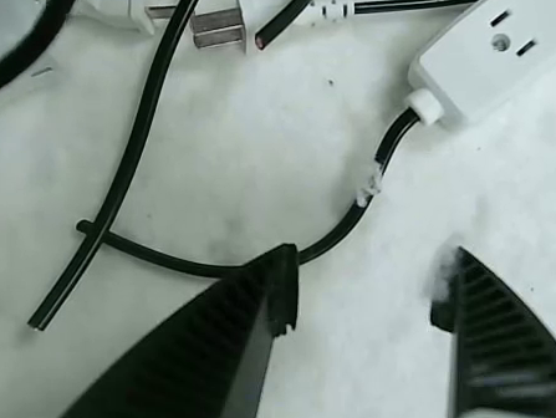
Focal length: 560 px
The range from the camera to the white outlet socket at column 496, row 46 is 17 centimeters.
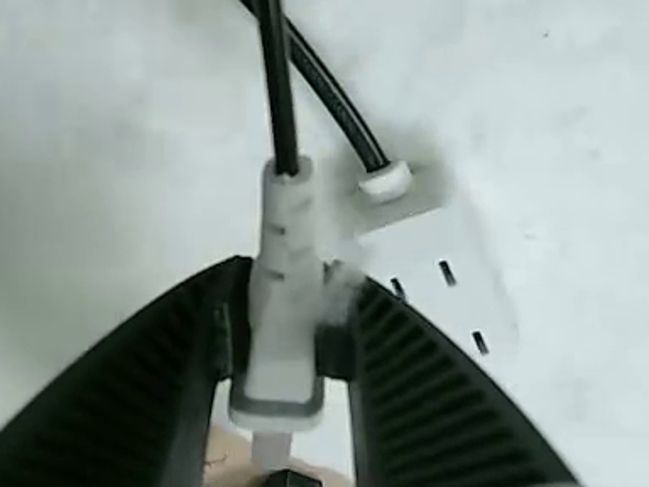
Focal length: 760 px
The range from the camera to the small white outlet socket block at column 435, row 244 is 17 centimeters.
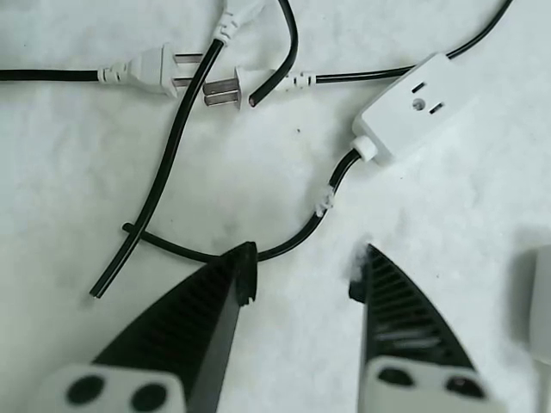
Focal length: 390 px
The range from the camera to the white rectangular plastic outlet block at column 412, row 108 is 17 centimeters.
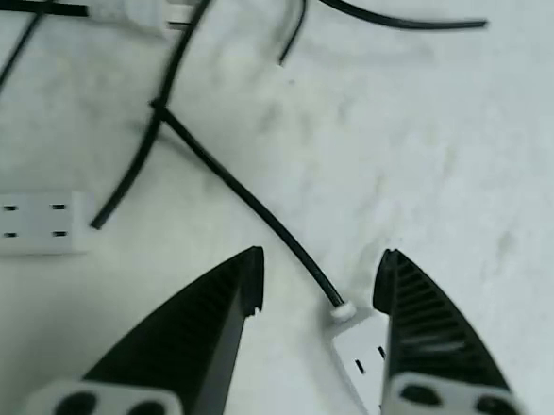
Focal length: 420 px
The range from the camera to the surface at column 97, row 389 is 8 centimeters.
